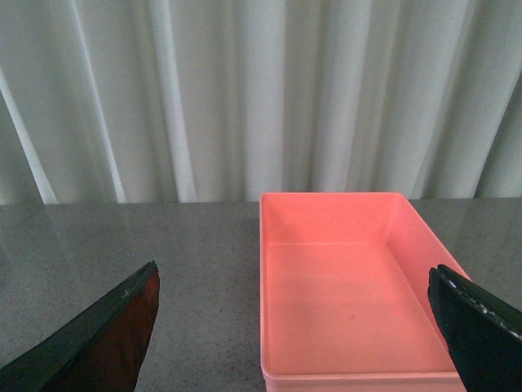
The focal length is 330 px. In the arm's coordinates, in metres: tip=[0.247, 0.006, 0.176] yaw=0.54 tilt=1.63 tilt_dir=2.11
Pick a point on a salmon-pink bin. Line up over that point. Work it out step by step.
Salmon-pink bin: pixel (348, 326)
Where the gripper would land: below the picture
Offset right in the picture ≈ 0.099 m
Offset up in the picture ≈ 0.226 m
Picture right, in the arm's axes = (cos(yaw), sin(yaw)) = (cos(0.54), sin(0.54)) = (0.858, 0.514)
Picture up, in the arm's axes = (-sin(yaw), cos(yaw)) = (-0.514, 0.858)
Move = offset right × picture right + offset up × picture up = 0.099 × (0.858, 0.514) + 0.226 × (-0.514, 0.858) = (-0.031, 0.245) m
Target = tip + move = (0.247, 0.006) + (-0.031, 0.245) = (0.216, 0.251) m
Distance to move = √((-0.031)² + 0.245²) = 0.247 m
Lined up before the move (within 0.02 m)? 0.247 ≥ 0.02, so no
